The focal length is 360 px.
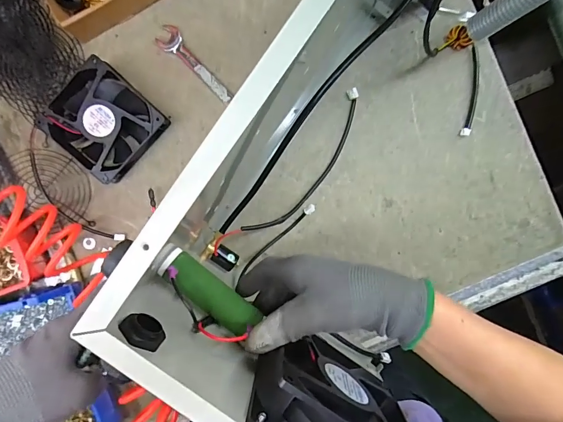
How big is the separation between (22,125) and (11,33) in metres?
0.123

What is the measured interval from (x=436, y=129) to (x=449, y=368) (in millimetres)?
337

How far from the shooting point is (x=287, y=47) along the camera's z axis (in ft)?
0.614

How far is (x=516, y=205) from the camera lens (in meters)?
0.511

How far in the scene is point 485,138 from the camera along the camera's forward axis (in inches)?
19.90

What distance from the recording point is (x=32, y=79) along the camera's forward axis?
498 millimetres

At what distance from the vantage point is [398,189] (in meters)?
0.512

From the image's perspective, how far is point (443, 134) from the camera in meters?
0.505

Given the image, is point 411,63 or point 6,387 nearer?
point 6,387

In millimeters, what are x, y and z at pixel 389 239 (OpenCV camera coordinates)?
(153, 41, 517)

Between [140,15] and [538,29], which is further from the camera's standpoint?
[538,29]

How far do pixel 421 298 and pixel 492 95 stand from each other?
14.93 inches

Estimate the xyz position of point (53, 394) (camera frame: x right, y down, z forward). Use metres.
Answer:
(-0.159, 0.128, 0.254)

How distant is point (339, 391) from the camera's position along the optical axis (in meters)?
0.263

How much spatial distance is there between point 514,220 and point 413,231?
0.141 metres

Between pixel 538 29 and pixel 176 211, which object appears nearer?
pixel 176 211

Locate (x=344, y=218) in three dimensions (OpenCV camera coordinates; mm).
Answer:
(89, 11, 516)

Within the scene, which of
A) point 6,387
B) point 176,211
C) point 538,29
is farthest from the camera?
point 538,29

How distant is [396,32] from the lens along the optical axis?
0.497m

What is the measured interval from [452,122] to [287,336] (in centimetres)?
39.8

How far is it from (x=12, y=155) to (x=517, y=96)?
0.907 meters

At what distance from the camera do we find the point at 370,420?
0.273 metres

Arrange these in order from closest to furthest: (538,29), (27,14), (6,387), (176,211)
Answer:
(176,211), (6,387), (27,14), (538,29)
